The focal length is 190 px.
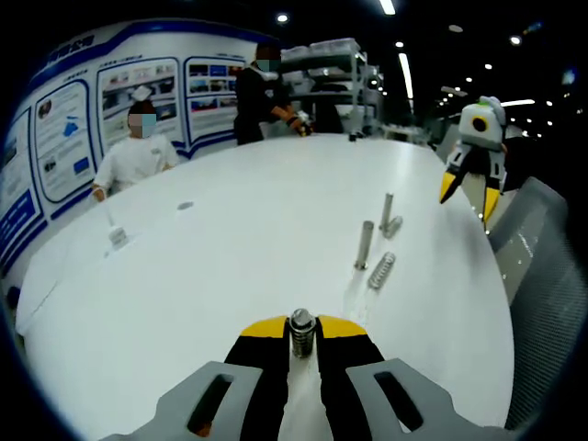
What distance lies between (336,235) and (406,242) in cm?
10.4

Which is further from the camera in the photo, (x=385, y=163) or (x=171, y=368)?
(x=385, y=163)

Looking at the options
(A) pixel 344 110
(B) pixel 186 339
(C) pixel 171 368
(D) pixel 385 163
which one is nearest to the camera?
(C) pixel 171 368

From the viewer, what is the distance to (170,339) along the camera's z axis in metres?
0.132

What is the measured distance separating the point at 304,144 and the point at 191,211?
2.718ft

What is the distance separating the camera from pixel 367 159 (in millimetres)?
702

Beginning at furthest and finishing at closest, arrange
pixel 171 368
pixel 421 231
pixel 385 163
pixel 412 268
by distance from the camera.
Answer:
pixel 385 163, pixel 421 231, pixel 412 268, pixel 171 368

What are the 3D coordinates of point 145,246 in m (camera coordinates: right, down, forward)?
(-0.257, 0.035, 0.255)

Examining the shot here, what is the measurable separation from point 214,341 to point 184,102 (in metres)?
2.306

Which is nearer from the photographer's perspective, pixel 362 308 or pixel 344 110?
pixel 362 308

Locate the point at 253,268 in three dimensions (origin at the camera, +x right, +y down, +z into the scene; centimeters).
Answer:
(-5.2, 5.0, 22.0)

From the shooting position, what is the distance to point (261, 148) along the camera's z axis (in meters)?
0.977

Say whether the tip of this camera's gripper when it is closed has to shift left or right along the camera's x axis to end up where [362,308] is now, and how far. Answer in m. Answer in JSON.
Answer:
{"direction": "right", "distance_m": 0.058}

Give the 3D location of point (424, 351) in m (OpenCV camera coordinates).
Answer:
(0.110, 0.109, 0.116)

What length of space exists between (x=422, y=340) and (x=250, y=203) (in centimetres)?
35.2

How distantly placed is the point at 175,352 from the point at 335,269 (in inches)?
7.49

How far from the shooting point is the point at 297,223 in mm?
302

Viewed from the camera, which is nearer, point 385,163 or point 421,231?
point 421,231

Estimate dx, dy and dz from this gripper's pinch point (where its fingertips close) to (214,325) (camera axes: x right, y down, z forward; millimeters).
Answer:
(-81, 34, 37)

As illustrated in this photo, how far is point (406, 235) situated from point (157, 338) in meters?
0.342

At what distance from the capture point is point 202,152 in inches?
78.50

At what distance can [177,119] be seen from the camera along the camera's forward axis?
5.146ft

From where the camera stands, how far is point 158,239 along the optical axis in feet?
0.893

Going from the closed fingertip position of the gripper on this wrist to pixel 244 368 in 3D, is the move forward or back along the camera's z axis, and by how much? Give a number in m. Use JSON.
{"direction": "back", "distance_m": 0.061}

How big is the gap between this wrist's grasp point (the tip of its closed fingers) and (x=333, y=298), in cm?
7.4

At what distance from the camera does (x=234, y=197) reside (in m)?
0.399

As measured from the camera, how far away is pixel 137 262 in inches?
8.71
